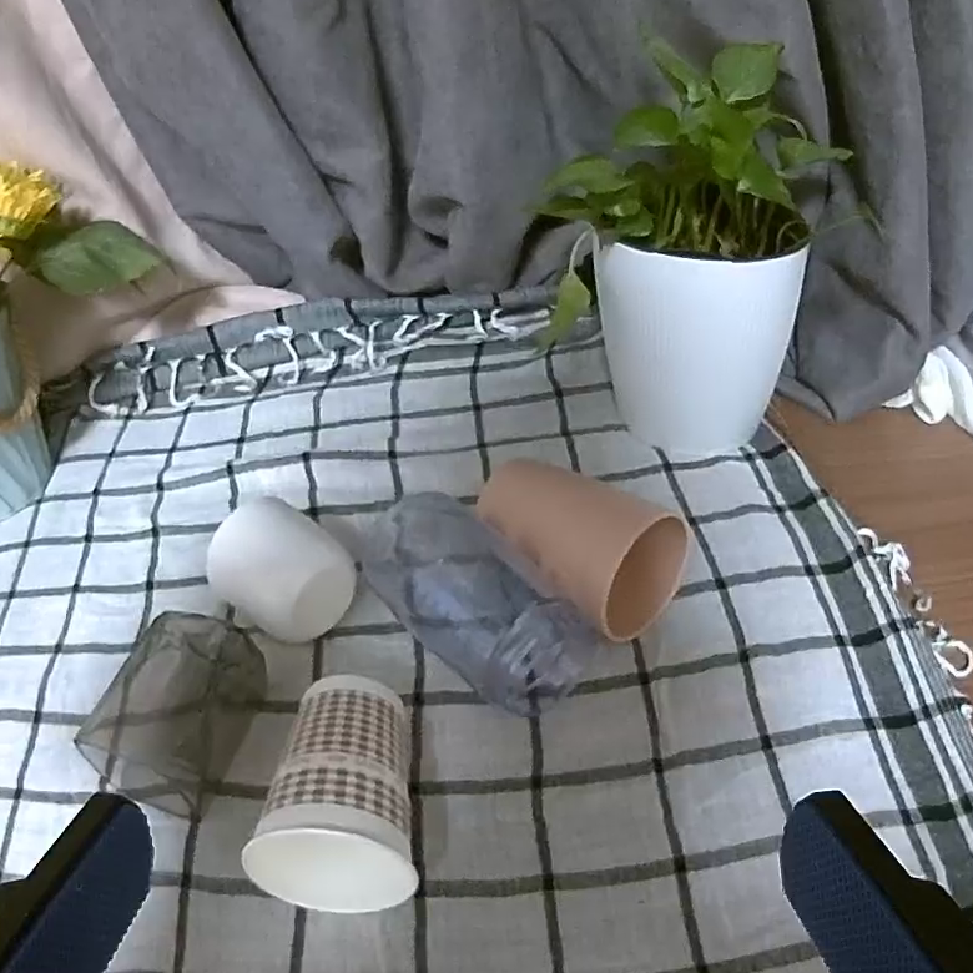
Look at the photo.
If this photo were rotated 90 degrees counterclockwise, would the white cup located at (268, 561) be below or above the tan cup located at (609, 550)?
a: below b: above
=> a
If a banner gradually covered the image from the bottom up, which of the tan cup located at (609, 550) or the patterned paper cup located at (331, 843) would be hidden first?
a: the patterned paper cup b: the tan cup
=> a
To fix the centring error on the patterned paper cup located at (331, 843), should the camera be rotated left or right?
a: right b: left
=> b
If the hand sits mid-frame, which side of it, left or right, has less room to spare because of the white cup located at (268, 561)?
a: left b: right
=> a
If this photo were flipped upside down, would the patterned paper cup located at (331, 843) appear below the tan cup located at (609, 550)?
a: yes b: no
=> b
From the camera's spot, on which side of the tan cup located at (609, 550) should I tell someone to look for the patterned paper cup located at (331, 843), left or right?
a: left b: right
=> a
